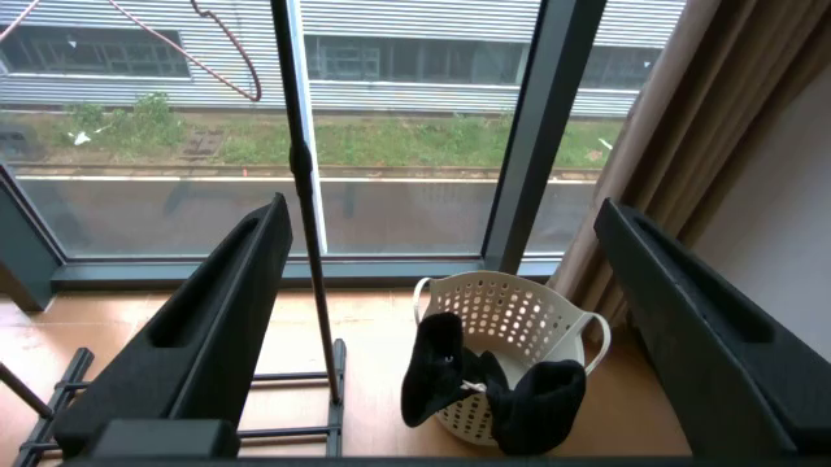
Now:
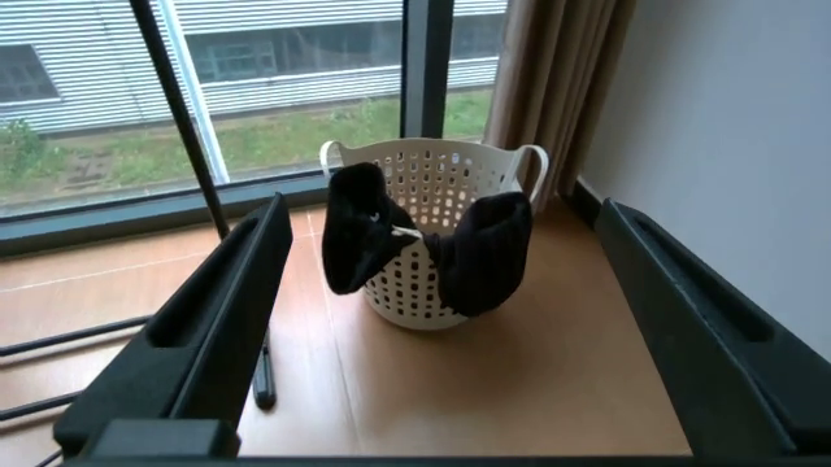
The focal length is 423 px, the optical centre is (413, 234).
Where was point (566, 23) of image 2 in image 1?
[736, 63]
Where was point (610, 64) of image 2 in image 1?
[779, 116]
